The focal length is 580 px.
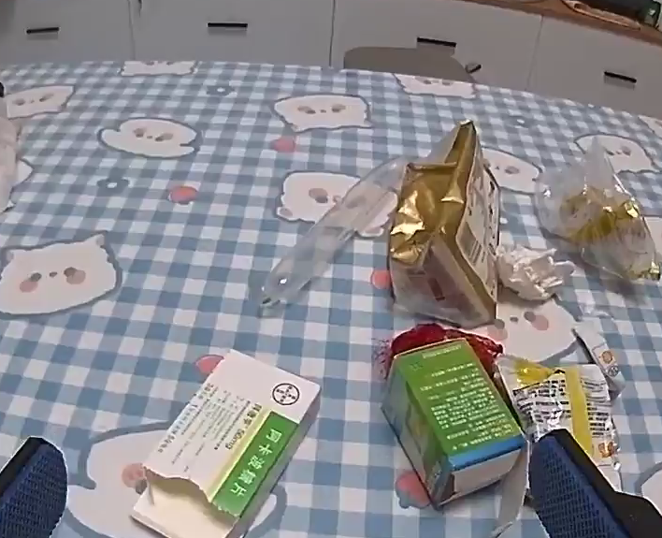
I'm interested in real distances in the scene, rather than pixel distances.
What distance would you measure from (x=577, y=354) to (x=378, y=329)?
147mm

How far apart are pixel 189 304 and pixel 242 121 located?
0.254 metres

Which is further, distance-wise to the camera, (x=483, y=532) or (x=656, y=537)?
(x=483, y=532)

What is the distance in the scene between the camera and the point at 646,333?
40.3 centimetres

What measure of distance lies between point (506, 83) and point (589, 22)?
1.028 feet

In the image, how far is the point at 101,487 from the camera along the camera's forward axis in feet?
0.940

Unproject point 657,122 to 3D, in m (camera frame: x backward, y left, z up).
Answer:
(-0.684, -0.451, 0.203)

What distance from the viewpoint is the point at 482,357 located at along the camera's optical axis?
34.7cm

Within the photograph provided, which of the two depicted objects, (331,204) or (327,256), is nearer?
(327,256)

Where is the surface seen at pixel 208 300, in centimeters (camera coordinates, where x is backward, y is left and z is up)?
(-39.5, 8.5, -2.2)

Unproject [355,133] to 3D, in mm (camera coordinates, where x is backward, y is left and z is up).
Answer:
(-571, -26, 137)

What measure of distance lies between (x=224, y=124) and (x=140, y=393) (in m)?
0.320

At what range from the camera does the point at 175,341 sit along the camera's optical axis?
366 mm

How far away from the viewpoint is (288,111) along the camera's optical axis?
0.593m

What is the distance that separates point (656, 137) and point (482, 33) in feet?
3.056

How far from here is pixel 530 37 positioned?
1450mm

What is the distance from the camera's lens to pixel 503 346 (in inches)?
15.16

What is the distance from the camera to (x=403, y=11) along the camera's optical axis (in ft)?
4.678

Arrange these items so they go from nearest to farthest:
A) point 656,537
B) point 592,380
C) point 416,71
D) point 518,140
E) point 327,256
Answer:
point 656,537 < point 592,380 < point 327,256 < point 518,140 < point 416,71

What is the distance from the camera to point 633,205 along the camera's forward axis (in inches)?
16.45

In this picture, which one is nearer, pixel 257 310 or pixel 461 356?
pixel 461 356

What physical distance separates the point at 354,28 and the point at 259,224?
119.0cm

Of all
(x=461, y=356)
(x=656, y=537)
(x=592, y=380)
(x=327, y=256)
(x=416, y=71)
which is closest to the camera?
(x=656, y=537)
